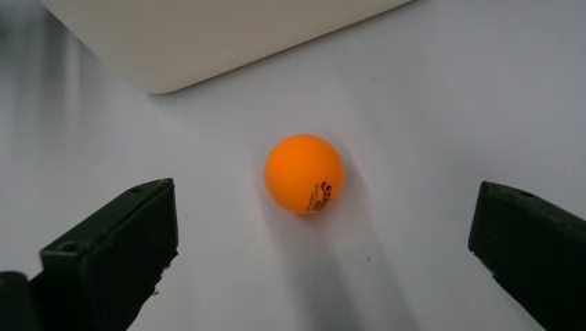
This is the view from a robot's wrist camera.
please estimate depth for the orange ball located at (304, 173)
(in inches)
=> Approx. 5.4 inches.
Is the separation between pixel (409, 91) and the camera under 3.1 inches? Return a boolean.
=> False
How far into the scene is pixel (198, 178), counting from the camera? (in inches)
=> Approx. 7.3 inches.
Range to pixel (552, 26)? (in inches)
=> Approx. 7.8 inches.
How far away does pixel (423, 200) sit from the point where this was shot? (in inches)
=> Approx. 6.3 inches.
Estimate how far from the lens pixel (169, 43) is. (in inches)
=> Approx. 6.8 inches.
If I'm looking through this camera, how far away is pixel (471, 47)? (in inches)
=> Approx. 7.9 inches.
